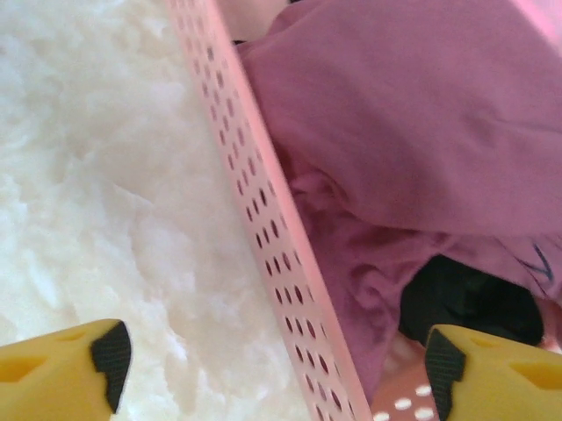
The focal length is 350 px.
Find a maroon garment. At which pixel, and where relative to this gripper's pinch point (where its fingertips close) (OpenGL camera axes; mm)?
(395, 132), offset (44, 65, -34)

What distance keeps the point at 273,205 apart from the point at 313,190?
0.018 m

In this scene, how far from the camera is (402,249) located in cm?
16.4

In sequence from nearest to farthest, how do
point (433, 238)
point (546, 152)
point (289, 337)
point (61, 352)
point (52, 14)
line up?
1. point (61, 352)
2. point (546, 152)
3. point (433, 238)
4. point (289, 337)
5. point (52, 14)

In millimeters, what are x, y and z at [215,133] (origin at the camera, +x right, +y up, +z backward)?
(-35, 47, -202)

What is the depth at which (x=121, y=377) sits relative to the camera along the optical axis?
0.091 meters

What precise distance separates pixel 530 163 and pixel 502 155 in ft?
0.035

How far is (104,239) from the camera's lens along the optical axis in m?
0.177

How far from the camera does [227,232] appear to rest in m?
0.197

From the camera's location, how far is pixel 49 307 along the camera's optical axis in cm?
16.2

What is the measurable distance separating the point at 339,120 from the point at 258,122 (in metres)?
0.031

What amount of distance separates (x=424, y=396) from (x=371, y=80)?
180 mm

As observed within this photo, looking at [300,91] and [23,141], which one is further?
[23,141]

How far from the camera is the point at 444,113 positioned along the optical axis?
0.129 m

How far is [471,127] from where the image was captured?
127 millimetres

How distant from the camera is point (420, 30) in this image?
13.4 cm

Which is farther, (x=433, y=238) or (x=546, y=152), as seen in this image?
(x=433, y=238)

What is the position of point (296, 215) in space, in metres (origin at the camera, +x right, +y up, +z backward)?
(0.007, -0.001, -0.122)
